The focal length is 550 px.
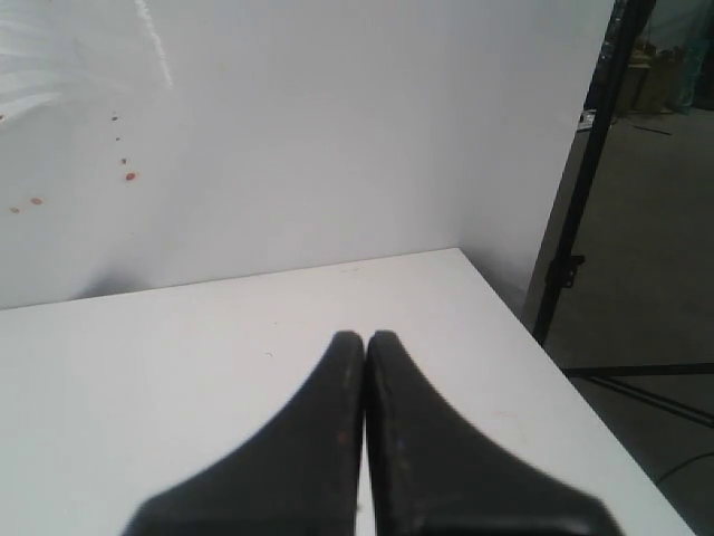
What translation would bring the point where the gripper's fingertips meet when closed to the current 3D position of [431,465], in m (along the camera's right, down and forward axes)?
(0.007, -0.008, -0.054)

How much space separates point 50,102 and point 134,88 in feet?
0.213

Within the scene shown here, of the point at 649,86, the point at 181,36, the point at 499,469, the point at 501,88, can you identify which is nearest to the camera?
the point at 499,469

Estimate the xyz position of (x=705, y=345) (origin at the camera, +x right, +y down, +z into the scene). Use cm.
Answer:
(105.9, 30.2, 168.1)

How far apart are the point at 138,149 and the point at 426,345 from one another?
334mm

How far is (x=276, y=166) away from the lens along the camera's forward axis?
555 millimetres

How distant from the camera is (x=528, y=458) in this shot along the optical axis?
45.9 centimetres

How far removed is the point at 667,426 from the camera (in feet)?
4.558

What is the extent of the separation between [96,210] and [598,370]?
1171mm

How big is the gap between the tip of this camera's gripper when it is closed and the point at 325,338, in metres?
0.443

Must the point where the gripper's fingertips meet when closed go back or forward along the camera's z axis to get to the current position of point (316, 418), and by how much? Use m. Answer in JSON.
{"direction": "back", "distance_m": 0.040}

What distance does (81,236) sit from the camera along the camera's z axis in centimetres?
54.0

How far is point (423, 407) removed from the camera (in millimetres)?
84

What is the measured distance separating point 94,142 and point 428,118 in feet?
1.032

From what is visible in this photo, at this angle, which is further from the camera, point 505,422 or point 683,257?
point 683,257

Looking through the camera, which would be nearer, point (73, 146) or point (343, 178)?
point (73, 146)

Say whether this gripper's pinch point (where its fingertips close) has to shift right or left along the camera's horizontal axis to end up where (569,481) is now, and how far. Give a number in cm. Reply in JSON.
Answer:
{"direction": "right", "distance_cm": 16.9}

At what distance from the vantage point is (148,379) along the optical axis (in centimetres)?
50.0

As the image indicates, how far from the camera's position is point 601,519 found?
0.052 meters

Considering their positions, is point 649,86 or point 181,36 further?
point 649,86

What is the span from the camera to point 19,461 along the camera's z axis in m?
0.424

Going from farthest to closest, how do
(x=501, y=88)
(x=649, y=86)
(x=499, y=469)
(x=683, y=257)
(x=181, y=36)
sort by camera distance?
(x=649, y=86)
(x=683, y=257)
(x=501, y=88)
(x=181, y=36)
(x=499, y=469)

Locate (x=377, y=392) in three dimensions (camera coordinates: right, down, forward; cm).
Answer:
(0.4, 2.4, 9.1)

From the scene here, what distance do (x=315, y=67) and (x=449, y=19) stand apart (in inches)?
4.98

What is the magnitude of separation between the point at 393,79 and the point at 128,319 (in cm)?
35.5

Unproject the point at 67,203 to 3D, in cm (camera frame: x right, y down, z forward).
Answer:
(-26.8, -3.9, 51.6)

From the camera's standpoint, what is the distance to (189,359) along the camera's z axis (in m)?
0.524
